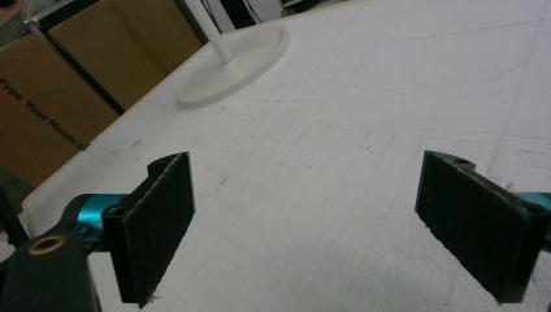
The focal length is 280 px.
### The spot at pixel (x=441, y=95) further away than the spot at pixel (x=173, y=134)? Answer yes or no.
no

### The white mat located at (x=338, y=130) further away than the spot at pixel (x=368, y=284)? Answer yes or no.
yes

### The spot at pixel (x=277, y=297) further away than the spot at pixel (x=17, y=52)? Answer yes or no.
no

